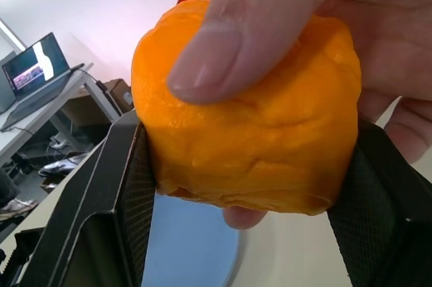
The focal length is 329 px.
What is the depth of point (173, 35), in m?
0.079
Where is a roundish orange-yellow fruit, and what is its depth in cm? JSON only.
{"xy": [257, 118], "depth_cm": 6.9}
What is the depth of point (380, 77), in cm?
12.2
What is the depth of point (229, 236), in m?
0.349
